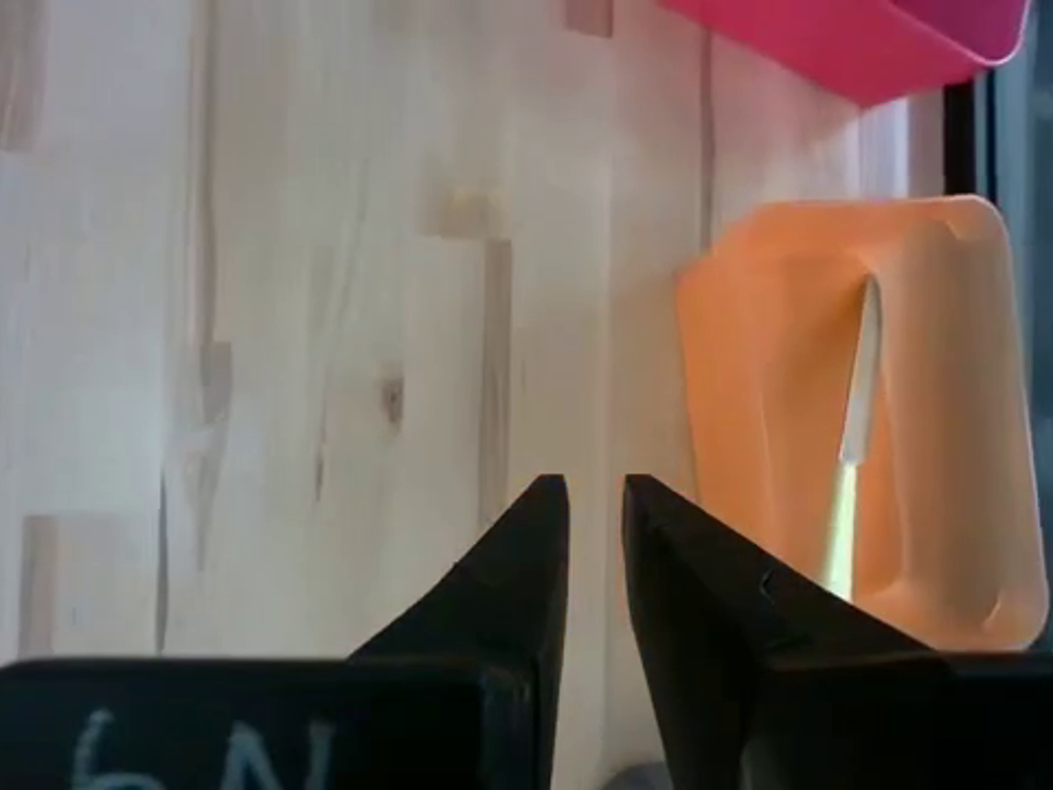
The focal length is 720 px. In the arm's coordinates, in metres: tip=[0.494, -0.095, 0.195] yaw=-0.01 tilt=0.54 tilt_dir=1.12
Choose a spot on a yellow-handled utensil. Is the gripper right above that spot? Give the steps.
Yellow-handled utensil: at (854, 429)
Spot straight below the gripper: (451, 494)
Offset right in the image ≈ 0.170 m
Offset up in the image ≈ 0.029 m
Image right, in the arm's axes = (cos(yaw), sin(yaw)) = (cos(-0.01), sin(-0.01)) = (1.000, -0.010)
Image up, in the arm's axes = (-sin(yaw), cos(yaw)) = (0.010, 1.000)
Move = offset right · image right + offset up · image up = 0.170 · (1.000, -0.010) + 0.029 · (0.010, 1.000) = (0.170, 0.027) m
New position = tip + move = (0.494, -0.095) + (0.170, 0.027) = (0.664, -0.068) m
Length of the move = √(0.170² + 0.027²) = 0.172 m
Lined up (within 0.02 m)? 0.172 ≥ 0.02, so no
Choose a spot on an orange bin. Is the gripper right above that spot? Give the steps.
Orange bin: at (944, 396)
Spot straight below the gripper: (451, 494)
Offset right in the image ≈ 0.225 m
Offset up in the image ≈ 0.046 m
Image right, in the arm's axes = (cos(yaw), sin(yaw)) = (cos(-0.01), sin(-0.01)) = (1.000, -0.010)
Image up, in the arm's axes = (-sin(yaw), cos(yaw)) = (0.010, 1.000)
Move = offset right · image right + offset up · image up = 0.225 · (1.000, -0.010) + 0.046 · (0.010, 1.000) = (0.225, 0.044) m
New position = tip + move = (0.494, -0.095) + (0.225, 0.044) = (0.719, -0.051) m
Length of the move = √(0.225² + 0.044²) = 0.229 m
Lined up (within 0.02 m)? 0.229 ≥ 0.02, so no
